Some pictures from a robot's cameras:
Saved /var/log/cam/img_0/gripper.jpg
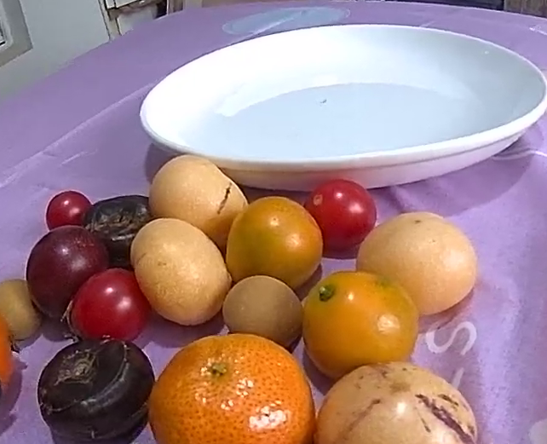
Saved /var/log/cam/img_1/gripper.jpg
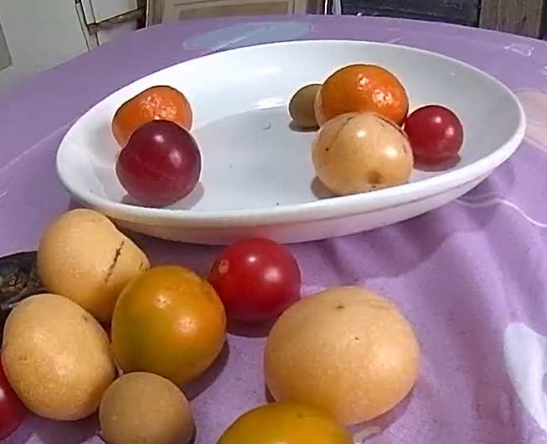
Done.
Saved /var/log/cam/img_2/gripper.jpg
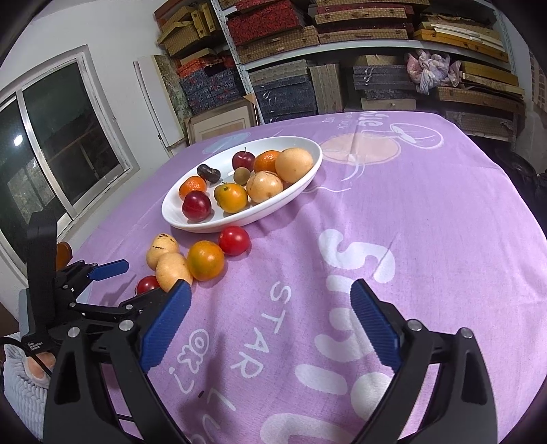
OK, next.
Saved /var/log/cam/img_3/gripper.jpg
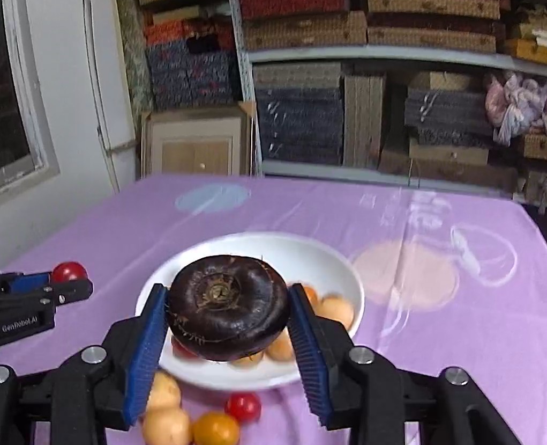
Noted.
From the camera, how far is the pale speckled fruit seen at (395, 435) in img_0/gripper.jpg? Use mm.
The pale speckled fruit seen at (395, 435) in img_0/gripper.jpg sits about 120 mm away.
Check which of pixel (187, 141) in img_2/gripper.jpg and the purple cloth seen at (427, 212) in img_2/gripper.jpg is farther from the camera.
Pixel (187, 141) in img_2/gripper.jpg, it's more distant.
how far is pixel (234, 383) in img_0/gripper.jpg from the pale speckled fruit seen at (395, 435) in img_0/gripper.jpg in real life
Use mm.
Straight line: 44 mm.
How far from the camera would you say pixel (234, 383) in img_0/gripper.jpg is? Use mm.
Roughly 134 mm.
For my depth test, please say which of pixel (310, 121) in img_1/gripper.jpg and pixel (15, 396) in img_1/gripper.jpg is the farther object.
Probably pixel (310, 121) in img_1/gripper.jpg.
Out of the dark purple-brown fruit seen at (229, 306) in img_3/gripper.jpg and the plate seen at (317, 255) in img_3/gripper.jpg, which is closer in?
The dark purple-brown fruit, by the look of it.
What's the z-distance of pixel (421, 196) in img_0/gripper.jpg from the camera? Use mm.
About 260 mm from the camera.
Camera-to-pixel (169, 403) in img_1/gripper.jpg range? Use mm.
Around 132 mm.
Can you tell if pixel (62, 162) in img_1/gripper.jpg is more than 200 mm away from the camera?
Yes.
